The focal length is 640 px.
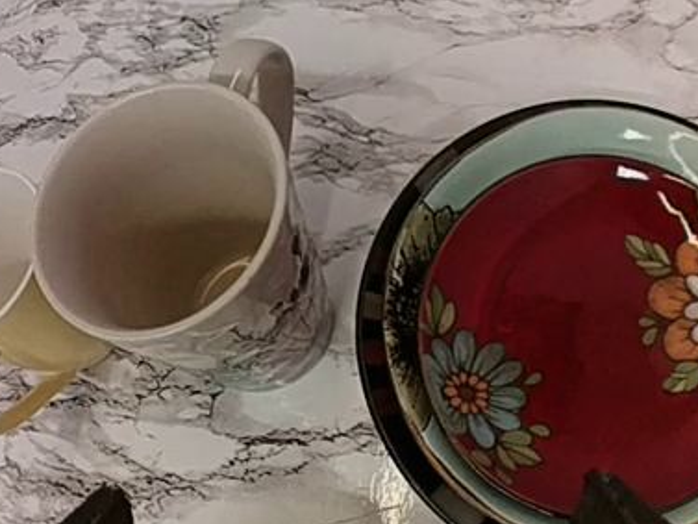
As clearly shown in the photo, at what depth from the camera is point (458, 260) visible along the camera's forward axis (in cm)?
26.8

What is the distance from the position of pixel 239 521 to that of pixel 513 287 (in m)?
0.167

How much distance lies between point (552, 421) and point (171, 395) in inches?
7.31

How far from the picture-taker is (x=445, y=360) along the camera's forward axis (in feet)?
0.836

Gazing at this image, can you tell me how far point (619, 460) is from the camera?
232mm

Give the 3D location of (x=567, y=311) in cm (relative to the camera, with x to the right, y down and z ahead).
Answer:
(9.3, 2.2, 26.1)

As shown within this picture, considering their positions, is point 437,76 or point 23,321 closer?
point 23,321

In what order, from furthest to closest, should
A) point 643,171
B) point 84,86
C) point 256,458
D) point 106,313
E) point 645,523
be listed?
point 84,86, point 256,458, point 643,171, point 106,313, point 645,523

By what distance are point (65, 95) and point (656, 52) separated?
393 mm

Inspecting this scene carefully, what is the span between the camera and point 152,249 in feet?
0.883

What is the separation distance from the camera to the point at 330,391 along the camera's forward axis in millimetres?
304

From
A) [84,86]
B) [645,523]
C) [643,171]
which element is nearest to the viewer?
[645,523]

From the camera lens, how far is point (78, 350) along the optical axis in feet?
0.949

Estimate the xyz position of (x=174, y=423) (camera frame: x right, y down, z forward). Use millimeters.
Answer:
(-87, 82, 308)

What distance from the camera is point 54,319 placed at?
0.257 m

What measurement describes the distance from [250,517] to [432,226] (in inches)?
6.32

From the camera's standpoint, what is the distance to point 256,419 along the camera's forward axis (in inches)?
11.97

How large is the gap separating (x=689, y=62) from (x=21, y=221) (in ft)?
1.277

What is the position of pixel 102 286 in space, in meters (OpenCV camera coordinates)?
(-0.092, 0.010, 0.228)

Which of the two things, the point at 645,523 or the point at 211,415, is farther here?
the point at 211,415

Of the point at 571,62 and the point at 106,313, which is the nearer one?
the point at 106,313

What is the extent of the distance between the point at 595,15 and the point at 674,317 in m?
0.213

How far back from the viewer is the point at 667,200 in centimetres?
26.4
